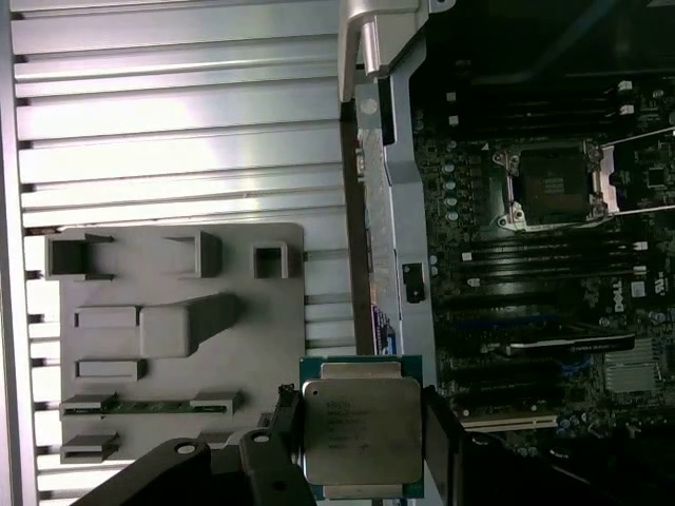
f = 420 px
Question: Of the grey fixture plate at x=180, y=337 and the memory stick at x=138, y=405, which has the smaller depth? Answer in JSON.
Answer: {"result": "grey fixture plate"}

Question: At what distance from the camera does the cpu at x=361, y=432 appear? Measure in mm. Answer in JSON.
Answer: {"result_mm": 146}

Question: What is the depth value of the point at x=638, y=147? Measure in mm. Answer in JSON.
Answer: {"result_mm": 361}

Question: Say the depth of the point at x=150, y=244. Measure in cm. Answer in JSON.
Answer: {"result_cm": 37.1}

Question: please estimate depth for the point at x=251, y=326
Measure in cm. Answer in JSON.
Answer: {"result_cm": 37.1}

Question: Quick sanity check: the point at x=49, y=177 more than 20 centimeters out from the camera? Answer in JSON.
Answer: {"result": true}

